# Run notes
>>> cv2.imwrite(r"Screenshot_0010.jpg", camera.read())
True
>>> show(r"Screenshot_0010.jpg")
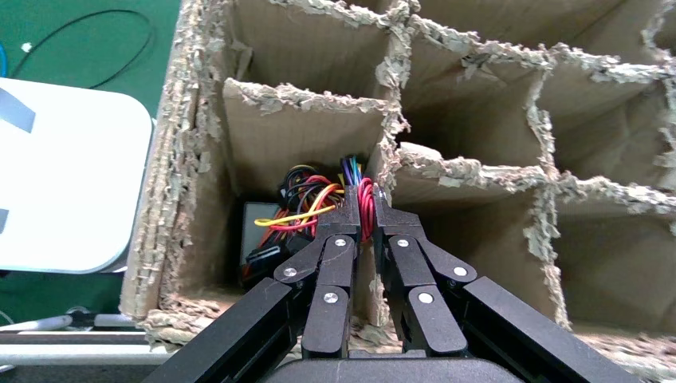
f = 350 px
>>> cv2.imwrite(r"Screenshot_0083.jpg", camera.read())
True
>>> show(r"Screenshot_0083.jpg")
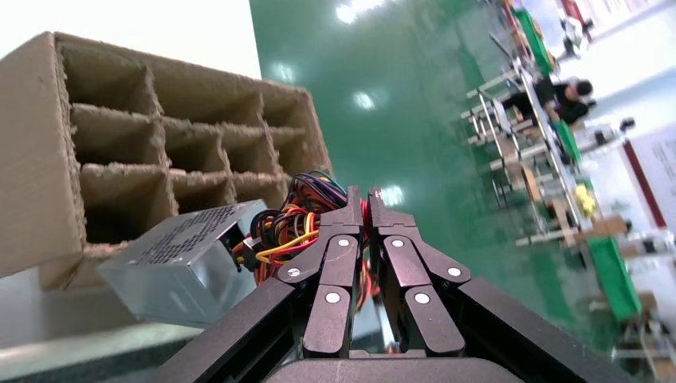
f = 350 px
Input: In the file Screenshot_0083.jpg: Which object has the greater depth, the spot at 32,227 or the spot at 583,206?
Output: the spot at 583,206
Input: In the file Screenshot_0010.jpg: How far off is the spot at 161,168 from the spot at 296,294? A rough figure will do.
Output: 8 cm
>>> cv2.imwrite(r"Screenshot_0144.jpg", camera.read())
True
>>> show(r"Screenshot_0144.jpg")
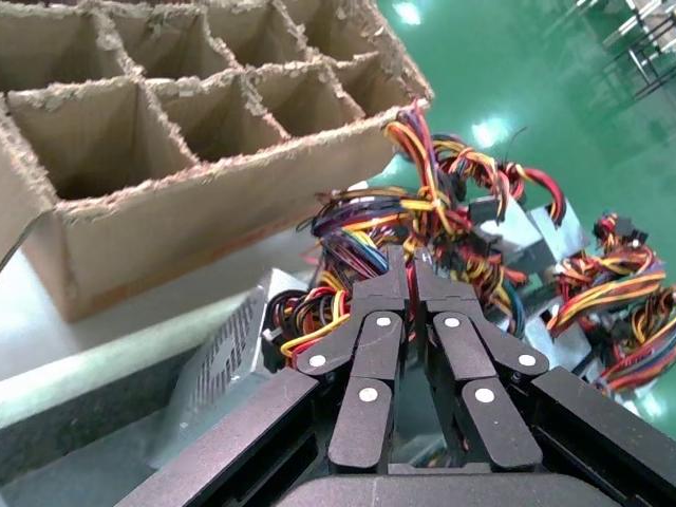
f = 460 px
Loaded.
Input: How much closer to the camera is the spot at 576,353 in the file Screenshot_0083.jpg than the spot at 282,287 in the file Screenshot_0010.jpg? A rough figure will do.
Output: 2 cm
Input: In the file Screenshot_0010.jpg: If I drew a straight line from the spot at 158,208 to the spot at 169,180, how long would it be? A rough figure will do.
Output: 1 cm
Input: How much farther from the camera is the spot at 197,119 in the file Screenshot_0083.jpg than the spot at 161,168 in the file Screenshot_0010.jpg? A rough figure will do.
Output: 45 cm
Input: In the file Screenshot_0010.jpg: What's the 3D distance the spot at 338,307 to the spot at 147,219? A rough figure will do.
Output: 9 cm
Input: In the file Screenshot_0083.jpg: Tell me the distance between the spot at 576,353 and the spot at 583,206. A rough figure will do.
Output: 406 cm
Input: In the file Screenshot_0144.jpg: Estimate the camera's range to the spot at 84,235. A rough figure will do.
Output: 32 cm
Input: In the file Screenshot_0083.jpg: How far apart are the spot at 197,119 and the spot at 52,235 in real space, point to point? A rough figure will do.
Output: 30 cm
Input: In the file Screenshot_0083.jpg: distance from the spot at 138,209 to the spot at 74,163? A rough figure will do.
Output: 14 cm
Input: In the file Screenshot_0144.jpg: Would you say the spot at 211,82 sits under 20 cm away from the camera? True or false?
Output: false
